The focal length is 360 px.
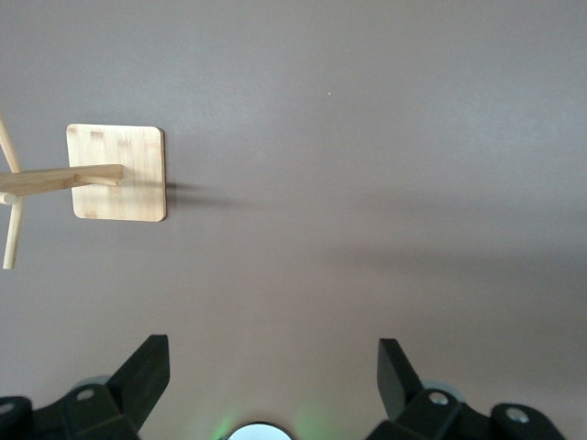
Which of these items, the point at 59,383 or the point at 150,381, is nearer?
the point at 150,381

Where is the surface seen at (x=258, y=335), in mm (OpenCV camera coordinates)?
(-71, 210, 665)

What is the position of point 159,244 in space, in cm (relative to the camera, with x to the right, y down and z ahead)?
(-24.5, 3.6, 63.4)

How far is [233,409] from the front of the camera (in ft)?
2.293

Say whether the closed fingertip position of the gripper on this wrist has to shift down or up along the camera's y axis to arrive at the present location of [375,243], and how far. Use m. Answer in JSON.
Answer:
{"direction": "up", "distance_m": 0.028}

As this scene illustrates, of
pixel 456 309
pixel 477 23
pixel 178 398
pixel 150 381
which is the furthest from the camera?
pixel 178 398

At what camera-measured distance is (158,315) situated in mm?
662

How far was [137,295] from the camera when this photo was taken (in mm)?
655

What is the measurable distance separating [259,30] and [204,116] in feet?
0.529

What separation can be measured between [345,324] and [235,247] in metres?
0.246

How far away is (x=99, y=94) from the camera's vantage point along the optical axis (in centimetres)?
58.4

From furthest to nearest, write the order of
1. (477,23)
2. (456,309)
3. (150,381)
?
(456,309) > (477,23) > (150,381)

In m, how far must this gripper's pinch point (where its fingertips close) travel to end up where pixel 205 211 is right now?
0.485

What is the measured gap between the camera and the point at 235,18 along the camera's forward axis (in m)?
0.554

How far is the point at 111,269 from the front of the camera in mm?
646

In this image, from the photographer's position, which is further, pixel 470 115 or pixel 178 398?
pixel 178 398

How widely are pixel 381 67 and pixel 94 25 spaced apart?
1.513ft

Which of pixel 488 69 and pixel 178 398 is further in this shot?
pixel 178 398

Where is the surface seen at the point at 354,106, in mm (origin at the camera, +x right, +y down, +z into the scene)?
(94, -190, 576)

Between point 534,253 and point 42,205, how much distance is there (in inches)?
34.34

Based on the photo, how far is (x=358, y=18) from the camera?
548 mm

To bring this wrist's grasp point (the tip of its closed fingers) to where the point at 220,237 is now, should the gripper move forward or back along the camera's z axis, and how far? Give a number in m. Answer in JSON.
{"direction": "forward", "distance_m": 0.464}

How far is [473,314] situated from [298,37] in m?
0.567

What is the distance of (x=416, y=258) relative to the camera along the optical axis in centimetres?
62.5

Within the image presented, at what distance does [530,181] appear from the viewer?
0.593 meters

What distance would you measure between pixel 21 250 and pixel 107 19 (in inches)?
17.09

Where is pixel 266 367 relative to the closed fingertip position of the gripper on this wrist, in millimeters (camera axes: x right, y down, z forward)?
(-47, 212, 513)
